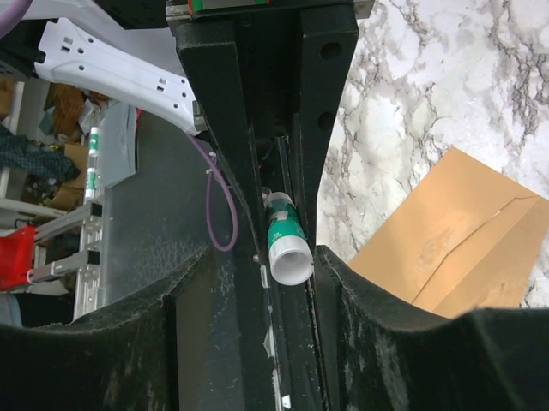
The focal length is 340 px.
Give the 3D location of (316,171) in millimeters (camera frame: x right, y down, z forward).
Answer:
(19, -18, 163)

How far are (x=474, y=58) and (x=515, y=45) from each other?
43 mm

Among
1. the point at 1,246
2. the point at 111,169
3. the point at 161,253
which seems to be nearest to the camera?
the point at 161,253

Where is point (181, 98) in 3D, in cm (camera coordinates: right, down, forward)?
(-12.2, -14.0, 42.6)

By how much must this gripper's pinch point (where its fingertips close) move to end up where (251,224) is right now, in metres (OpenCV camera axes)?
(-0.007, -0.011, 0.027)

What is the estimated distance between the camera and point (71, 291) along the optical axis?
1068 mm

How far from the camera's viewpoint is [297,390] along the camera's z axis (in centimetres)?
45.0

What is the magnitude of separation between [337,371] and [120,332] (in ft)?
0.18

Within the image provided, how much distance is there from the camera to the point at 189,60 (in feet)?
0.39

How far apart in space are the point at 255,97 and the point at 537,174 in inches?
14.13

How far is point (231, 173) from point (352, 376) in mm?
114

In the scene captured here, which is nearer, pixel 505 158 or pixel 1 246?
pixel 505 158

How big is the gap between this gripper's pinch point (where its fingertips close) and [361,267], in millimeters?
320

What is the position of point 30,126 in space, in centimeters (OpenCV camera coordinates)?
(-175.4, -58.2, 236.2)

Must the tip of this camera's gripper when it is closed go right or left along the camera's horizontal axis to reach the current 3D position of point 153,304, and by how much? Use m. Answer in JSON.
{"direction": "left", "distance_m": 0.024}

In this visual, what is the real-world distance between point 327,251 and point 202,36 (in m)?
0.09

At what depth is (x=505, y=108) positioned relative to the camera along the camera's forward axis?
1.306ft

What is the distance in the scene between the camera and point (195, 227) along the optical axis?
622 mm

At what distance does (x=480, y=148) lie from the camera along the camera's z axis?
40.2 centimetres

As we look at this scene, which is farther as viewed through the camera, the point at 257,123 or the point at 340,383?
the point at 257,123

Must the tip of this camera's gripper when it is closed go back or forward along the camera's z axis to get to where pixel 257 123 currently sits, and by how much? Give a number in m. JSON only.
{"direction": "forward", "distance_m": 0.040}

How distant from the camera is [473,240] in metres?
0.38

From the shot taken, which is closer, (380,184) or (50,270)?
(380,184)

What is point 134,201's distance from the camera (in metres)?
0.74

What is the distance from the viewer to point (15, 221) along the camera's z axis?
186.7 cm

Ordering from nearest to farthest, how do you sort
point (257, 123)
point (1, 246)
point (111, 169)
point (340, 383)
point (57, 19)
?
1. point (340, 383)
2. point (257, 123)
3. point (57, 19)
4. point (111, 169)
5. point (1, 246)

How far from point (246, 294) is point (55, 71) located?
0.38 m
